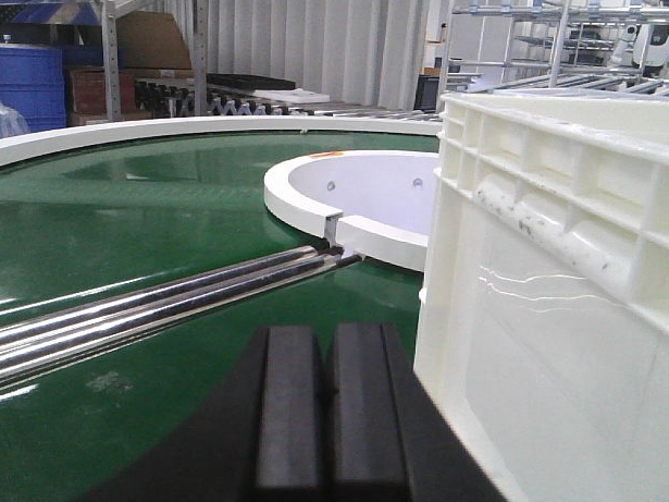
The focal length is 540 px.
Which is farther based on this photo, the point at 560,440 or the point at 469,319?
the point at 469,319

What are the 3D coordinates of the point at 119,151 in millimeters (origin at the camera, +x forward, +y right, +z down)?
(1147, -467, -215)

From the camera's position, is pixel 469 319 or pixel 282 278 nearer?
pixel 469 319

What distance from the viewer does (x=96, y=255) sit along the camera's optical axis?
62.1cm

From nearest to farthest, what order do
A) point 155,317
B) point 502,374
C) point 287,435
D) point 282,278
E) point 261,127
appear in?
point 287,435, point 502,374, point 155,317, point 282,278, point 261,127

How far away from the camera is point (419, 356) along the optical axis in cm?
39.5

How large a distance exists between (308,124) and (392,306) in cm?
117.0

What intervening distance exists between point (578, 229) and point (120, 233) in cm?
61.7

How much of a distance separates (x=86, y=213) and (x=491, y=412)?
65.3 cm

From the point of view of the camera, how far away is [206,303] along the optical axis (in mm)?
533

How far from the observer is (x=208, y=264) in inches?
24.41

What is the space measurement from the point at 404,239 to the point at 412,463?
0.56 metres

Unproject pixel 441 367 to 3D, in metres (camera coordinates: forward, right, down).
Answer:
(0.370, 0.072, 0.079)

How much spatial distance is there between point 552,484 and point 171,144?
118.7cm

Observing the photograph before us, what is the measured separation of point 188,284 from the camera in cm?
56.3

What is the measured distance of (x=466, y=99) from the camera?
33.4cm

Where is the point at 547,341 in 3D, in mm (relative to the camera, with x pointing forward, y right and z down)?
(222, 86, 36)

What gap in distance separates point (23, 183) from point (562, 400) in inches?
36.28

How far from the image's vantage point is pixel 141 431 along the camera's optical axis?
35.6 centimetres

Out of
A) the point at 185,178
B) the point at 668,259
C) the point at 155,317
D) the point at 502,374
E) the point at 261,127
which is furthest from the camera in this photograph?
the point at 261,127

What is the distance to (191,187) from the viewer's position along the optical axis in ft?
3.04

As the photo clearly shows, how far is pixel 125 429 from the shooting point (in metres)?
0.36

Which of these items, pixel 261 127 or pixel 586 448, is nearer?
pixel 586 448
